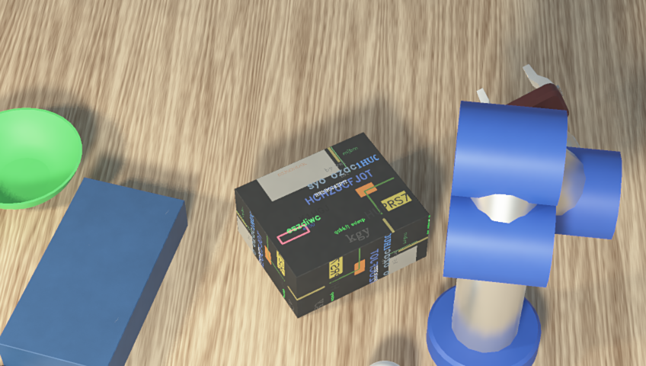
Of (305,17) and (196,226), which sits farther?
(305,17)

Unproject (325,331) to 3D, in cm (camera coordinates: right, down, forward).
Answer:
(0.3, 16.9, 154.0)

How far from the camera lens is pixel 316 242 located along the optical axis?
1.52 meters

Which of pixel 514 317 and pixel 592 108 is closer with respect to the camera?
pixel 514 317

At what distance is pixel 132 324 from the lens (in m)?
1.51

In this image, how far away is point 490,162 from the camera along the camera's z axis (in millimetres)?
1300

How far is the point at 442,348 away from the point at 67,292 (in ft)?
1.40

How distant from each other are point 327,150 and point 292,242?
143mm

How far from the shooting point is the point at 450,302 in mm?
1523

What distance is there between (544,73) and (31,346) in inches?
30.25

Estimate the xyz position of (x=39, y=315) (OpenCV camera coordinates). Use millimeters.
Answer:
(-315, 147, 1497)

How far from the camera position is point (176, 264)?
5.253ft

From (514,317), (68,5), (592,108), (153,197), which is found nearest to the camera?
(514,317)

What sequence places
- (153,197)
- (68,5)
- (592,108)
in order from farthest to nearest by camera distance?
(68,5) → (592,108) → (153,197)

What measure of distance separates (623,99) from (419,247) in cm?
38.5

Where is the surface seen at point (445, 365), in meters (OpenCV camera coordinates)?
(0.135, 0.201, 1.487)

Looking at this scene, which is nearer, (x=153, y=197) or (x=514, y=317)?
(x=514, y=317)

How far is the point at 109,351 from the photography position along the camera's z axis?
4.809 feet

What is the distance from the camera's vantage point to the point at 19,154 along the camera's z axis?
5.598 ft

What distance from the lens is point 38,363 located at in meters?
1.48

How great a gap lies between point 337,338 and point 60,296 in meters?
0.32

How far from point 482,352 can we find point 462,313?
0.06 metres

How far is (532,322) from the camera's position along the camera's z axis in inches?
59.27
